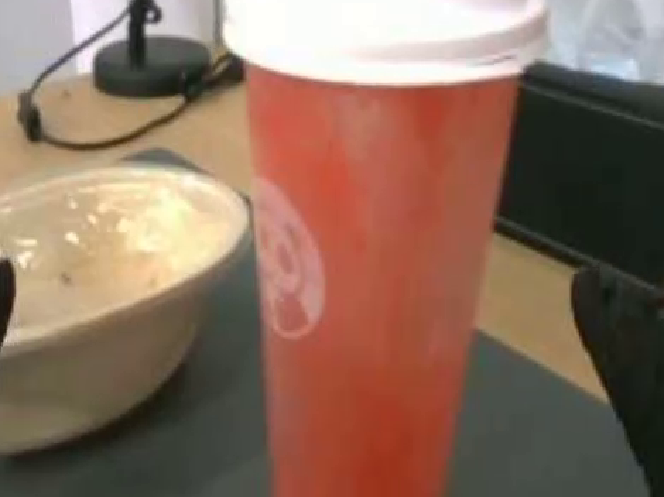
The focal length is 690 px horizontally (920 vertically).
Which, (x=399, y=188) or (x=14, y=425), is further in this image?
(x=14, y=425)

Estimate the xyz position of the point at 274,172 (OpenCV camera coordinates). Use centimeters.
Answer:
(-1.6, -1.5, 18.6)

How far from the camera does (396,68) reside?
0.16m

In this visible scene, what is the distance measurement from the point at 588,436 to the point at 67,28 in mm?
1161

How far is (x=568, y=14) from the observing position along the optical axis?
1.695ft

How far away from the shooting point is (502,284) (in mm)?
481

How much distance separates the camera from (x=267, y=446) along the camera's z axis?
0.34 meters

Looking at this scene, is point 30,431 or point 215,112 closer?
point 30,431

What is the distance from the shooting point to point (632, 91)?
1.570 ft

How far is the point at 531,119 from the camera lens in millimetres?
504

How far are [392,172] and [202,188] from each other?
23.9cm

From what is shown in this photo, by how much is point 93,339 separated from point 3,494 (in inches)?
2.89

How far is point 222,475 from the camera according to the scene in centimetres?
32.0

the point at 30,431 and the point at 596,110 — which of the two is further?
the point at 596,110

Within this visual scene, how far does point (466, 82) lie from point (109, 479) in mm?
232

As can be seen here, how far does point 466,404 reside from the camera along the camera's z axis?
37.0 centimetres

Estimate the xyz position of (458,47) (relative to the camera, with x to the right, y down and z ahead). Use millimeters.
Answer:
(28, -34, 160)
